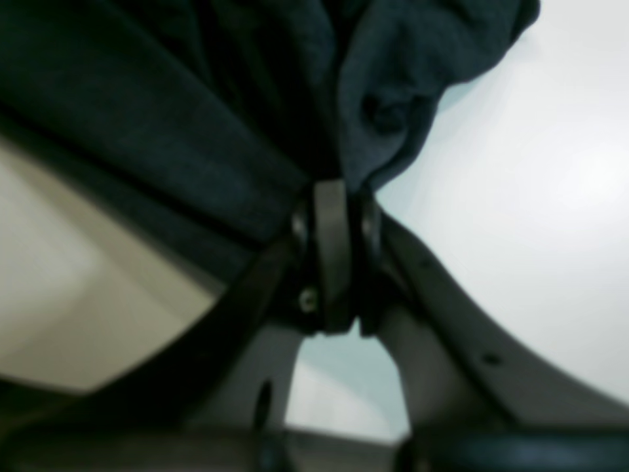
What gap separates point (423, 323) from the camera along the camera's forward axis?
0.066 m

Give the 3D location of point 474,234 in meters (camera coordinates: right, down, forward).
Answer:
(0.073, -0.001, 0.157)

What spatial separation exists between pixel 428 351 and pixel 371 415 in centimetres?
11.3

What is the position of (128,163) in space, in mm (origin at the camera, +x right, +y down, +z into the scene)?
(-71, -28, 144)

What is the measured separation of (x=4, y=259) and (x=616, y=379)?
11.11 inches

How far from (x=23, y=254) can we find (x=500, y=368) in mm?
190

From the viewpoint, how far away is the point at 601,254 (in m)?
0.155

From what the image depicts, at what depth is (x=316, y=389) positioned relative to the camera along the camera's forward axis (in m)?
0.163

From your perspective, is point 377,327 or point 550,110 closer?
point 377,327

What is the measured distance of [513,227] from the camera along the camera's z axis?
156 millimetres

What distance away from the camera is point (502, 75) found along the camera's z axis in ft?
0.507

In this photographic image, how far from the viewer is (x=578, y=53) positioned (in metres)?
0.152

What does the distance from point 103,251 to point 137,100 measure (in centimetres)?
6.6

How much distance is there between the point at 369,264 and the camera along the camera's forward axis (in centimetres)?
8.8

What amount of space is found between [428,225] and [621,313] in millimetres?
102

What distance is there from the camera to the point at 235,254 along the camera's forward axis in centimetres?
14.5

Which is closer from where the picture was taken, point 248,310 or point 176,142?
point 248,310

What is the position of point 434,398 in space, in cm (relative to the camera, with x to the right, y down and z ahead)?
(2.3, 3.1, 6.6)

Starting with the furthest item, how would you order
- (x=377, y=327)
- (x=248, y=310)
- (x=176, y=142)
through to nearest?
(x=176, y=142) → (x=377, y=327) → (x=248, y=310)

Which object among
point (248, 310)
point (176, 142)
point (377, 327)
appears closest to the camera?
point (248, 310)

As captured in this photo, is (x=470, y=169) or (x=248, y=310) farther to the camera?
(x=470, y=169)

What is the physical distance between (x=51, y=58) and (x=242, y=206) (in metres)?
0.092

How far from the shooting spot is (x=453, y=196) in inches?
6.19
